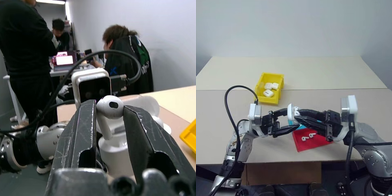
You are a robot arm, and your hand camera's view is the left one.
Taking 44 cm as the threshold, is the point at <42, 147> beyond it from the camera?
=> No.
